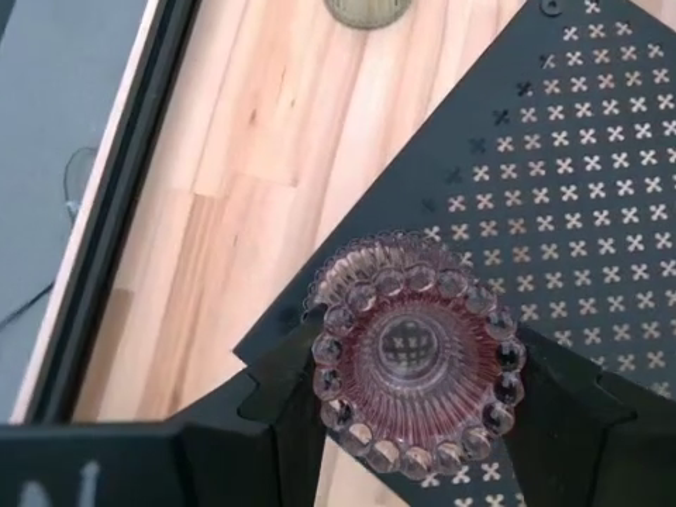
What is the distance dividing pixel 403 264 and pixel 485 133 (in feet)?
0.376

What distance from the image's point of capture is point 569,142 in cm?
17.7

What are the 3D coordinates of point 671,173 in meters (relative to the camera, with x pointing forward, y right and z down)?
(0.172, 0.133, -0.032)

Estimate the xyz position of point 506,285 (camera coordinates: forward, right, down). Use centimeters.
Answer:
(17.2, 6.5, 1.2)

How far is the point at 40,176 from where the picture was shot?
1244 millimetres

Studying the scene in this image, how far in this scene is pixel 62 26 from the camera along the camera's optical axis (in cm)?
129.9

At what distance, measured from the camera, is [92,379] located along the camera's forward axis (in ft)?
1.055

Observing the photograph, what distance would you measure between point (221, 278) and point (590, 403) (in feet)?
0.939

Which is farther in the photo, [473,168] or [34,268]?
[34,268]

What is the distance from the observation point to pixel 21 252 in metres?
1.223

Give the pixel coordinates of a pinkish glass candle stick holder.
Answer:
(416, 354)

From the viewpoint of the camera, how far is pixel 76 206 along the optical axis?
122.0 centimetres

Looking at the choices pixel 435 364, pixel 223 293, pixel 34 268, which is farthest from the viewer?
pixel 34 268

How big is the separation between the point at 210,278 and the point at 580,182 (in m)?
0.242

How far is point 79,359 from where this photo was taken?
1.028 feet

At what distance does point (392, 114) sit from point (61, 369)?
0.282 metres

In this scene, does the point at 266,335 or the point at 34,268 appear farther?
the point at 34,268

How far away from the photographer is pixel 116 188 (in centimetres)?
32.2
